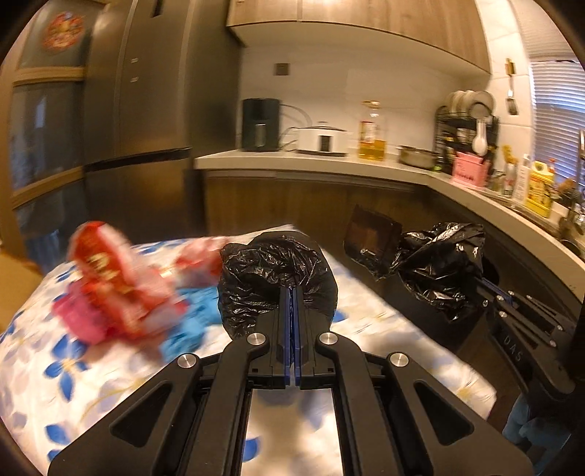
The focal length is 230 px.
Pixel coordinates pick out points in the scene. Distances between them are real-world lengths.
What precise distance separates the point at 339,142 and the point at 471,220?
72.9 cm

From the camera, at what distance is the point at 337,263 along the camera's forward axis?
46.7cm

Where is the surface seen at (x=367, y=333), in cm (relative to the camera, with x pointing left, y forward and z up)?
(-10.3, 27.4, -12.6)

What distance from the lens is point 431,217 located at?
0.803m

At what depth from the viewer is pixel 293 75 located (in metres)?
1.136

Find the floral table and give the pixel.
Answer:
(110, 366)

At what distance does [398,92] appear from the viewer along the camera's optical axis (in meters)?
1.110

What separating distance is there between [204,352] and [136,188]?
88.3 cm

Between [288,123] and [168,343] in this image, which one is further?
[288,123]

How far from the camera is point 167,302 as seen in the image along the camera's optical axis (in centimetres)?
19.8

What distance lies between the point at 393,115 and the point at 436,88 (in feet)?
1.416

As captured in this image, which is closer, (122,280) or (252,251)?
(252,251)

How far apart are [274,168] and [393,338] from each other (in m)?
0.747

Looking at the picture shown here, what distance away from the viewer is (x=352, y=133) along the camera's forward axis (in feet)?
4.129

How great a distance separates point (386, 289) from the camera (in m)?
0.376

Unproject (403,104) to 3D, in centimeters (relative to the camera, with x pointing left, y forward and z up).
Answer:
(-73.0, 114.0, 87.1)

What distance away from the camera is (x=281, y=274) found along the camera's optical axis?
0.445 ft

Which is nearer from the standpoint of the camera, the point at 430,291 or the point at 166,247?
the point at 430,291
